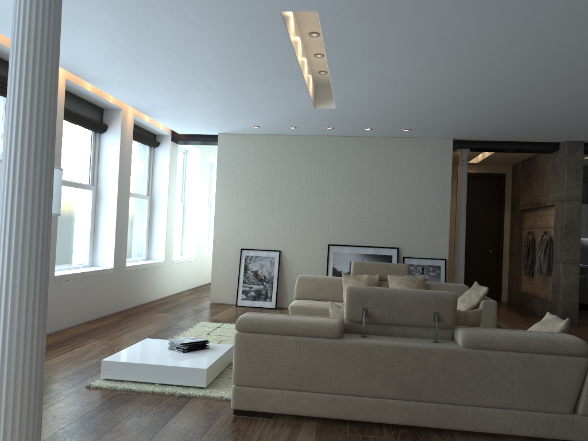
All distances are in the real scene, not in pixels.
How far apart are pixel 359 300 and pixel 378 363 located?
1.51ft

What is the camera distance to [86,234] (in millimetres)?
7268

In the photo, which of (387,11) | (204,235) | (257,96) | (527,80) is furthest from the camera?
(204,235)

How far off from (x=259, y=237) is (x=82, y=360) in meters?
4.36

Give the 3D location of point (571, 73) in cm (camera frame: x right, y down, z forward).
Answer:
(272, -144, 499)

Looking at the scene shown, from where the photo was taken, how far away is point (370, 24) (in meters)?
4.05

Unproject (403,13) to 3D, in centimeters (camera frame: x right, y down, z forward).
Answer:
(83, -156, 383)

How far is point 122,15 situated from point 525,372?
158 inches

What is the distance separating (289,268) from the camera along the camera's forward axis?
8.77m

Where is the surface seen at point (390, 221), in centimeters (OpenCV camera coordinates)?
(163, 1, 857)

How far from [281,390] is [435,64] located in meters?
3.35

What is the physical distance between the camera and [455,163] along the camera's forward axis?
11.3 m

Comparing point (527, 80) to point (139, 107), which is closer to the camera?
point (527, 80)

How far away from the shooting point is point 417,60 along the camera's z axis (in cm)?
482

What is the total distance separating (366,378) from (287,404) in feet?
1.90

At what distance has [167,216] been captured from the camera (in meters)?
9.41

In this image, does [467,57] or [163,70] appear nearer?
[467,57]

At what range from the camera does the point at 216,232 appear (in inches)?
352

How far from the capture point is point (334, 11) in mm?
3854

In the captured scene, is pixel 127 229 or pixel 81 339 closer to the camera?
pixel 81 339

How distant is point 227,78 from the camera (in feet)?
18.7

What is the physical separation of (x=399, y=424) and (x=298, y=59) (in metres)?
3.45

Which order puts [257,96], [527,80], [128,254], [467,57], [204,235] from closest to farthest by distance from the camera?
1. [467,57]
2. [527,80]
3. [257,96]
4. [128,254]
5. [204,235]
